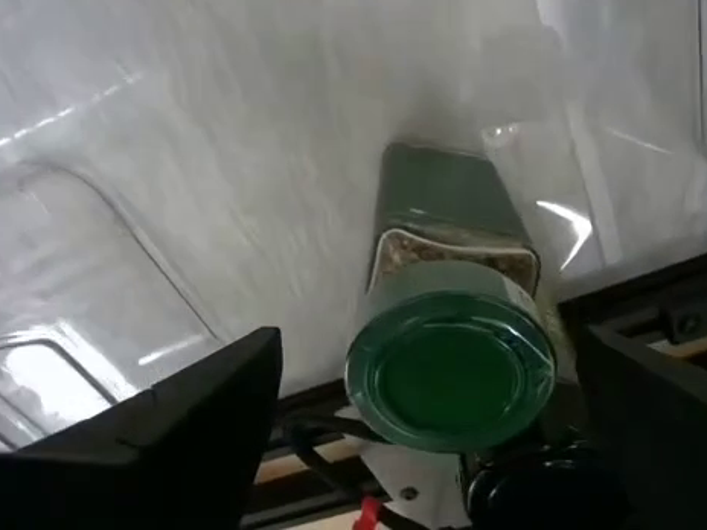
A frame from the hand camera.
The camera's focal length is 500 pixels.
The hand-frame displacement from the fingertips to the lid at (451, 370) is 4 millimeters right, 3 millimeters down and 5 millimeters back.
